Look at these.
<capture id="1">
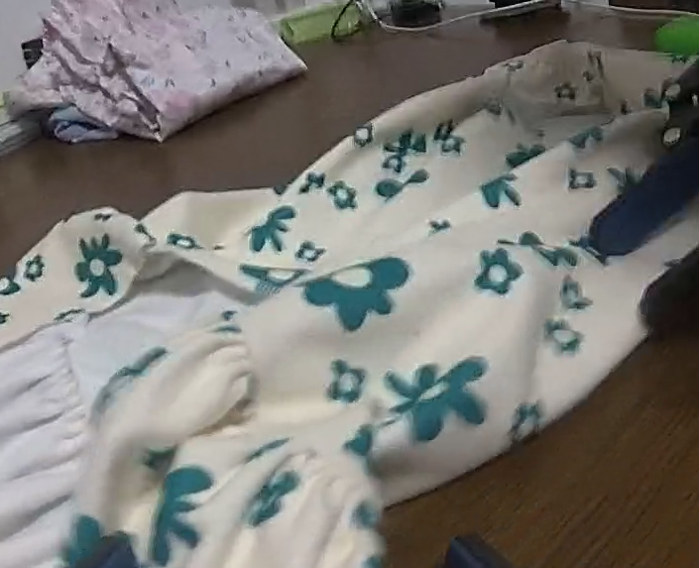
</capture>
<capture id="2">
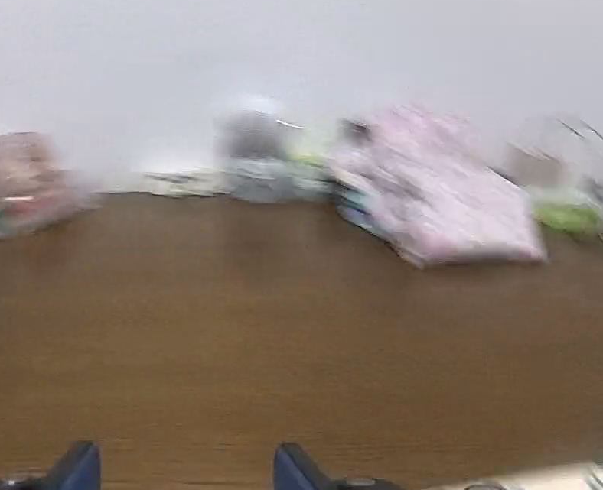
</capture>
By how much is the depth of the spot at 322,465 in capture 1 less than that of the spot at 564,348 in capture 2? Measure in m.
0.247
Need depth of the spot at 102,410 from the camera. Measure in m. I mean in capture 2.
0.299
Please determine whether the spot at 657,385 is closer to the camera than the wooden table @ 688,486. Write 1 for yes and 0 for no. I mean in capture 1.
0
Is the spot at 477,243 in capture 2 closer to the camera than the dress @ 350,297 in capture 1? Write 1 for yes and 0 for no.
0
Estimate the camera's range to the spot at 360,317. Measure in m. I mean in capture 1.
0.192
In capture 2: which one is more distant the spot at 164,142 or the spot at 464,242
spot at 164,142
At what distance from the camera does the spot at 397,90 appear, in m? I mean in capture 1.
0.536
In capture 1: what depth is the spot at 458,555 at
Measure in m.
0.134
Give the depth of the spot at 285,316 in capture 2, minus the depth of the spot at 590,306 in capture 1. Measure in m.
0.196
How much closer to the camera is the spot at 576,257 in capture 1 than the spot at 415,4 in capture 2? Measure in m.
0.501
